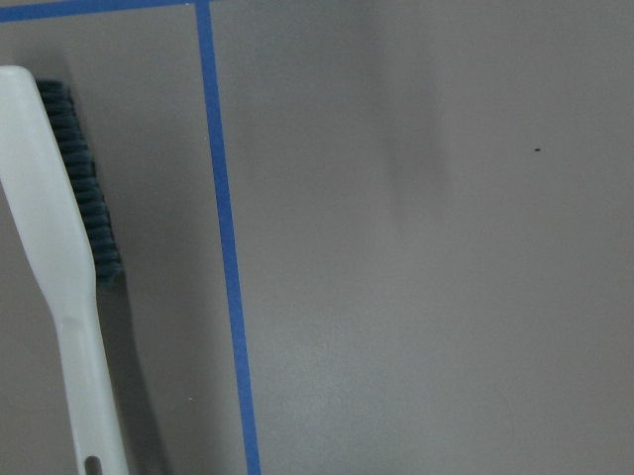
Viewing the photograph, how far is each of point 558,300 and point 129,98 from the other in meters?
0.347

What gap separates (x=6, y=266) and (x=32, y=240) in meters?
0.076

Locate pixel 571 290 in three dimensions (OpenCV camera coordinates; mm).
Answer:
(190, 41, 343)

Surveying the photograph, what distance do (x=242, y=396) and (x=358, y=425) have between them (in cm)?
9.0

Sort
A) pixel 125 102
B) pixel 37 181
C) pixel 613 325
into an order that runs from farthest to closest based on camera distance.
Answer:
pixel 613 325
pixel 125 102
pixel 37 181

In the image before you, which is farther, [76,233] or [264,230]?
[264,230]

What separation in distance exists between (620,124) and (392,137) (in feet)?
0.553

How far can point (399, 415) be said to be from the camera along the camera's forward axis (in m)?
0.347

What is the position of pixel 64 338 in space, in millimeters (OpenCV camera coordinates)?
(-154, 63, 278)

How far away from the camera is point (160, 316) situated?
337 millimetres

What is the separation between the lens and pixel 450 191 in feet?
1.102

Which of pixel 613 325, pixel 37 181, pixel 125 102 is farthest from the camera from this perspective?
pixel 613 325

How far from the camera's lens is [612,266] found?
0.343 meters

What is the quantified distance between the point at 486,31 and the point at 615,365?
0.269m

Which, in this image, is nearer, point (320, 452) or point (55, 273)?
point (55, 273)

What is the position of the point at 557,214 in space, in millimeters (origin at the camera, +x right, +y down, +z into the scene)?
(177, -16, 339)

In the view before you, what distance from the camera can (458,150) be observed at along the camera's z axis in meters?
0.334

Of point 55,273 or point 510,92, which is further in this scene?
point 510,92

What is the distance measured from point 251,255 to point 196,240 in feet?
0.134

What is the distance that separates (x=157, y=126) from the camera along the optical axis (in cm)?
32.7

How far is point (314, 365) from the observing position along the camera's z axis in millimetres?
343

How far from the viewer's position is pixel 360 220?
0.336 m

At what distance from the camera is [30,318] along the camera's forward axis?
33.4cm
